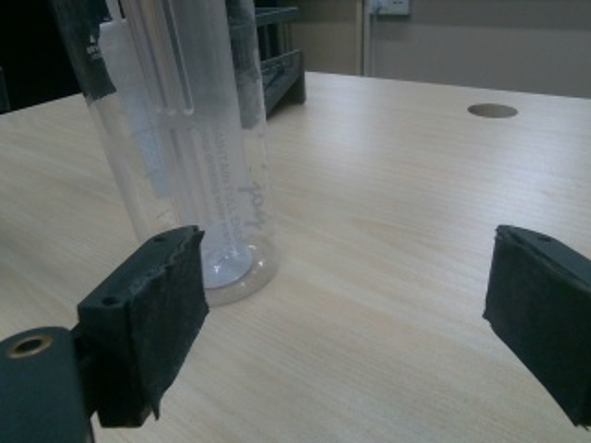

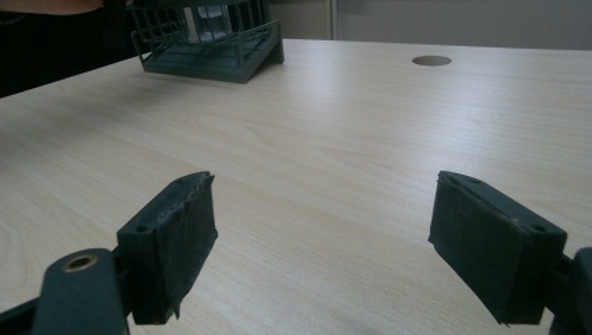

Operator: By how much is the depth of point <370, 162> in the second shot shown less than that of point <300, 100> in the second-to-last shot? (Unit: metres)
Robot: 0.245 m
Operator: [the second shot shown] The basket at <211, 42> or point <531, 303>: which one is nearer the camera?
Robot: point <531, 303>
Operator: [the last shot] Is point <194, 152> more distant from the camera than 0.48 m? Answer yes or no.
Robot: no
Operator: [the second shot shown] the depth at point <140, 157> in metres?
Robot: 0.270 m
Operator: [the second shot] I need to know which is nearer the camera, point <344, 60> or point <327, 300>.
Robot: point <327, 300>
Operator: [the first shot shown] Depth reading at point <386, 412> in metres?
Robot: 0.151 m
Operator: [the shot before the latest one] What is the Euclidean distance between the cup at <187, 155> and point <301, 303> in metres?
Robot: 0.091 m
